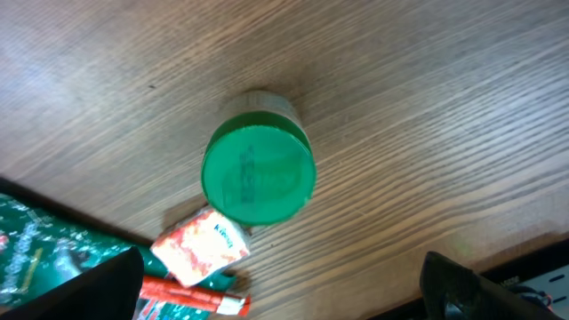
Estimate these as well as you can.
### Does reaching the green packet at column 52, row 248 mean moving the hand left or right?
left

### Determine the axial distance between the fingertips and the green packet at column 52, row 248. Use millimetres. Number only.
129

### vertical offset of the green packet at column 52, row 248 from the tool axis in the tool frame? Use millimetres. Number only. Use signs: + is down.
111

